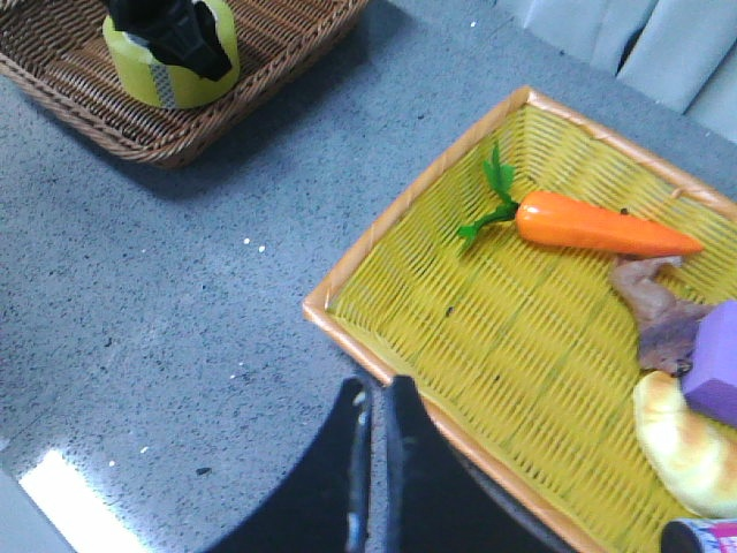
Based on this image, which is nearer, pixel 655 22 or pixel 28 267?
pixel 28 267

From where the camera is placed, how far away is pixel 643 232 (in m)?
0.43

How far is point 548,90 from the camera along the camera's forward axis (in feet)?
1.91

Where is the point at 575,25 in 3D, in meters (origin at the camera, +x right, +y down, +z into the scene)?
(0.208, -0.244, 0.583)

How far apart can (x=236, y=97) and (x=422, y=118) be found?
18.6 centimetres

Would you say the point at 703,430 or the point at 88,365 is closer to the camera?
the point at 703,430

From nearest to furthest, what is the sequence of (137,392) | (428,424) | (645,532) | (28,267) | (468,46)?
1. (428,424)
2. (645,532)
3. (137,392)
4. (28,267)
5. (468,46)

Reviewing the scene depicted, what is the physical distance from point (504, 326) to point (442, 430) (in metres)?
0.13

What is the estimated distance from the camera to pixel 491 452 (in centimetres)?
32.0

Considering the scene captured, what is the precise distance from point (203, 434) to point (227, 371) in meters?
0.05

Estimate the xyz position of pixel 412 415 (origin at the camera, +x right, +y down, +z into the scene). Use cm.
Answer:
(0.7, 2.5, 9.4)

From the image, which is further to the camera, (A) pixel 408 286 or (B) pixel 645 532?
(A) pixel 408 286

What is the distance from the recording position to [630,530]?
357 mm

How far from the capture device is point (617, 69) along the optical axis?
1.943ft

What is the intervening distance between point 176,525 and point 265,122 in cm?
34.6

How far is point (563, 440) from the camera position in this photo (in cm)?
38.6

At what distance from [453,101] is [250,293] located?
0.937 ft

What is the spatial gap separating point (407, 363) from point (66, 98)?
1.077 ft

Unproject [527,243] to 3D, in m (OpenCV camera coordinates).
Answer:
(0.129, -0.017, 0.469)

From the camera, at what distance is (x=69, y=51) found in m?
0.54

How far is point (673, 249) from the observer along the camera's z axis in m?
0.43

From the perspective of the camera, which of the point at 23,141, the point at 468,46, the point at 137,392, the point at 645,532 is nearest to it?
the point at 645,532

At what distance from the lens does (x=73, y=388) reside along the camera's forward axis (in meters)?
0.39
